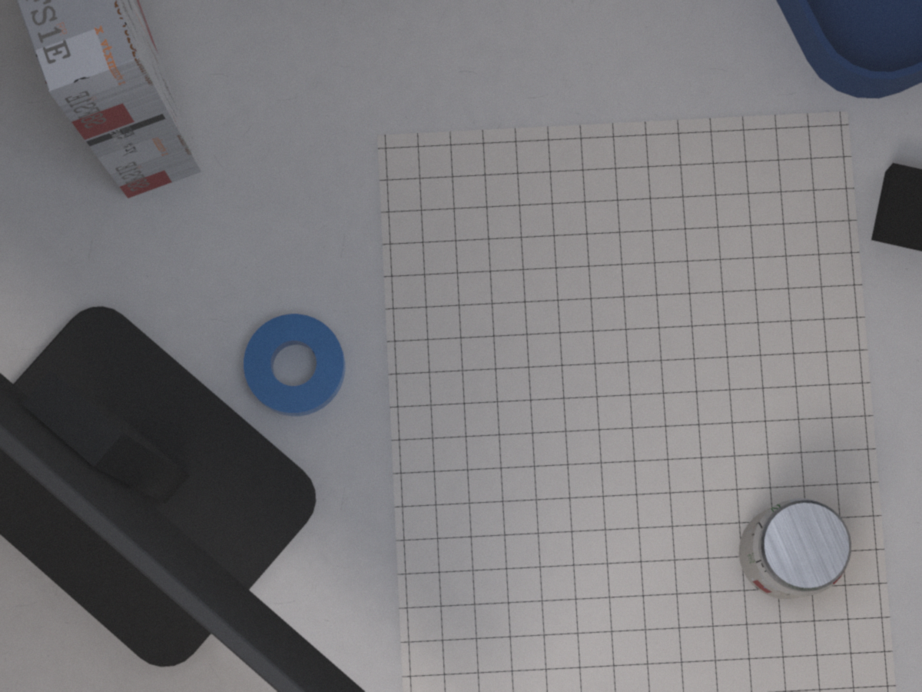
What distance separates the jar seen at [795, 549] from the camera?
Options: 0.60 m | 0.28 m | 0.13 m | 1.30 m
1.30 m
Is the surface at [283, 391] nearer than 2 m to the camera or not?
Options: No | Yes
Yes
Depth estimate for the surface at [402, 262], please.
Options: 5.13 m | 3.35 m | 2.19 m | 1.43 m
1.43 m
How far is the surface at [159, 54] away from the jar seen at [795, 549]?
Options: 0.57 m | 0.37 m
0.57 m
Tell me the distance between the camera and the surface at [283, 482].
Options: 0.82 m | 1.40 m
1.40 m
Please report the distance between the lens and the surface at [159, 54].
Options: 7.42 m | 4.31 m | 2.50 m | 1.45 m
1.45 m
Tell me the distance between the surface at [886, 505] and the surface at [116, 141].
Options: 1.09 m | 0.31 m | 0.58 m | 0.17 m
0.58 m
